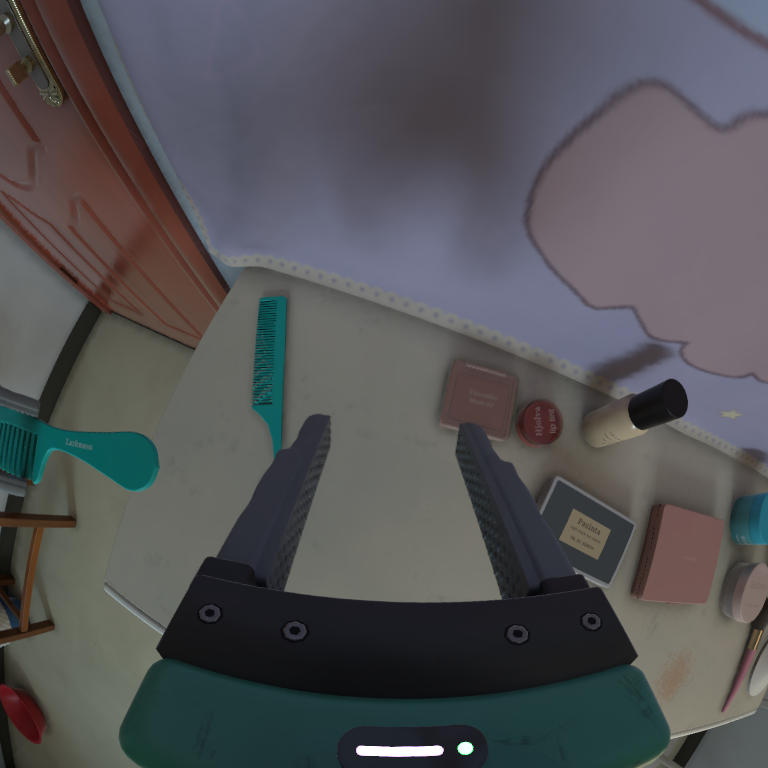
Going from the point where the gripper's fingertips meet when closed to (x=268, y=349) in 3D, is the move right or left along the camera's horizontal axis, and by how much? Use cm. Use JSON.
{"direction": "left", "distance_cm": 10.4}

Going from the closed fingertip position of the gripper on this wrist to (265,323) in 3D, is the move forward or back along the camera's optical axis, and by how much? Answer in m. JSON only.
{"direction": "forward", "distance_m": 0.135}

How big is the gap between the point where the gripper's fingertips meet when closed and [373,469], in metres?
0.111

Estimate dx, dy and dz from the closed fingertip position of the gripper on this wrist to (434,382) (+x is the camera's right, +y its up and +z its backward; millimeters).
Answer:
(37, 25, -125)

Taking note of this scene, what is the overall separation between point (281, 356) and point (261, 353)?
0.064 feet

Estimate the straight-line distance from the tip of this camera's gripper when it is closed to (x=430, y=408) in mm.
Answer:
123

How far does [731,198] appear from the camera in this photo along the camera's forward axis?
0.088 meters

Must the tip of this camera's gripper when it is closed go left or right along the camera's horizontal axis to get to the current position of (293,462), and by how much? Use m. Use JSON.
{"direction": "left", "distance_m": 0.036}

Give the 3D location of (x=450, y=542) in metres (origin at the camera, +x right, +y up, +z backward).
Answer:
(0.051, -0.122, -0.252)

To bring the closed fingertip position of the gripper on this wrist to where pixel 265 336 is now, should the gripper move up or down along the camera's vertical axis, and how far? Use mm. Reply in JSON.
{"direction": "up", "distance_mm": 66}

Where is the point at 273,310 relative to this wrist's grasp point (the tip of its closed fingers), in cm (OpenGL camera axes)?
(-10.5, 9.1, -14.0)

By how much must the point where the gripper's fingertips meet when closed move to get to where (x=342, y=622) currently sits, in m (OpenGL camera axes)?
(-0.012, -0.015, 0.117)

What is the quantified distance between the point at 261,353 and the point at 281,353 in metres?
0.019

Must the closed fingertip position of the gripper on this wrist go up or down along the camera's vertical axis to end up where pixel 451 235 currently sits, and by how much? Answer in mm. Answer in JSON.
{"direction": "up", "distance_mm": 121}

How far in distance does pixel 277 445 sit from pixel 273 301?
13.3 cm

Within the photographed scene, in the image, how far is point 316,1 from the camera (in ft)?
0.269

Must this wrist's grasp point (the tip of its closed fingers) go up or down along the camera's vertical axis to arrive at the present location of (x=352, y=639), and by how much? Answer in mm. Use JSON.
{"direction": "down", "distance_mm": 16}

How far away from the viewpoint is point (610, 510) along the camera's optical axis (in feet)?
0.810

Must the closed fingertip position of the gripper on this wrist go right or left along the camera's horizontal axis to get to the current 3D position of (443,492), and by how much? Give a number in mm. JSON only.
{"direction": "right", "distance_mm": 41}

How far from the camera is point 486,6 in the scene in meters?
0.076
